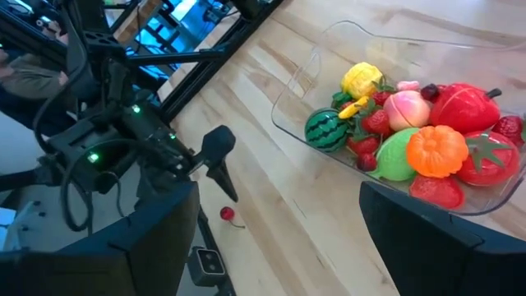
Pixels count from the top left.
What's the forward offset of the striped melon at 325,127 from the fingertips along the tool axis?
Still 24.8 cm.
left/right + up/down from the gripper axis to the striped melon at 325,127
Go 7.4 cm right and 4.5 cm down.
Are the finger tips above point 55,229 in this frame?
Yes.
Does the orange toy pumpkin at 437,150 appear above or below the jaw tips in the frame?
The orange toy pumpkin at 437,150 appears above the jaw tips in the frame.
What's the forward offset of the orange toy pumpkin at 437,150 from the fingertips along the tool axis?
Still 13.7 cm.
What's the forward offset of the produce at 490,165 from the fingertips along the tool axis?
Still 13.0 cm.
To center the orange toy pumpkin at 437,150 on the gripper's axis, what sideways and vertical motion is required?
You'd move 15.4 cm right and 3.5 cm down.
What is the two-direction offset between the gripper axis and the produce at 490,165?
Move the gripper 20.2 cm right and 4.7 cm down.
